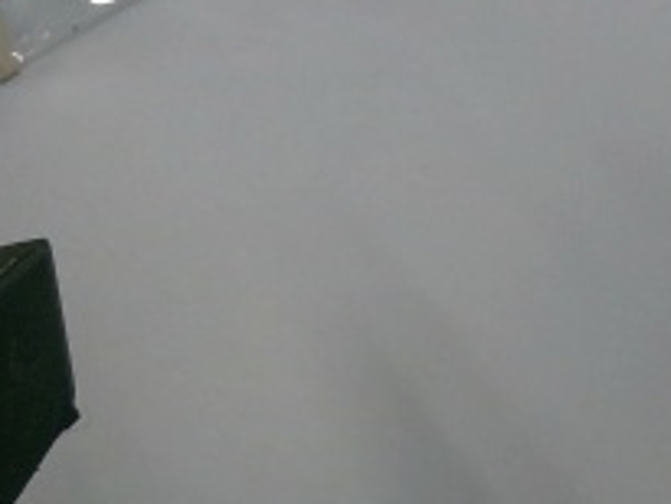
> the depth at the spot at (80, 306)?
21.0 cm or so.
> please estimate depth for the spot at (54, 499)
Close to 18.3 cm.
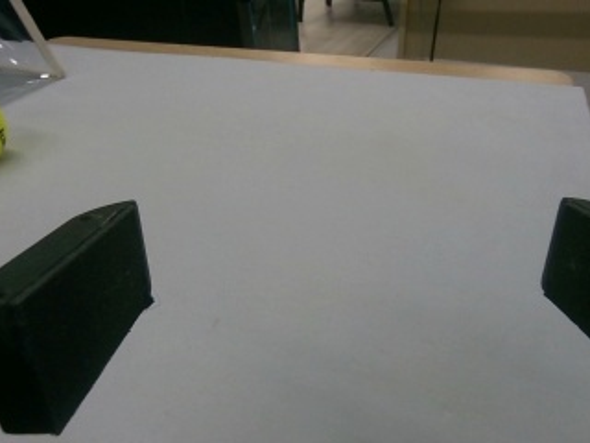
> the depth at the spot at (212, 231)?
23.7 cm or so.
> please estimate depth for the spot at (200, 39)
Close to 161.6 cm.
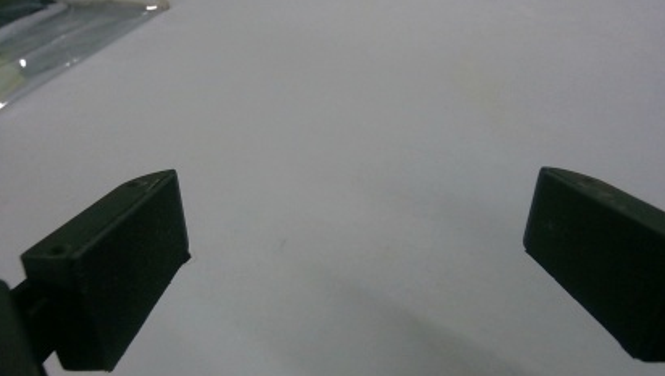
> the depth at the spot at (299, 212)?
18.6 cm or so.
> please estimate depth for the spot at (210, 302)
Close to 15.9 cm.
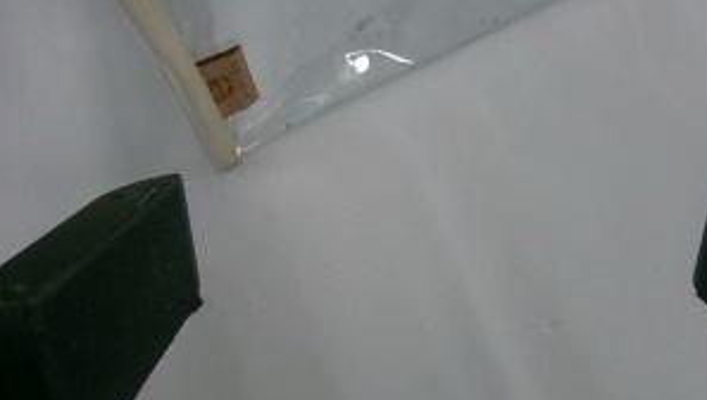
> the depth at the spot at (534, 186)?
21.7 cm or so.
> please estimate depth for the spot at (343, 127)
Close to 23.7 cm.
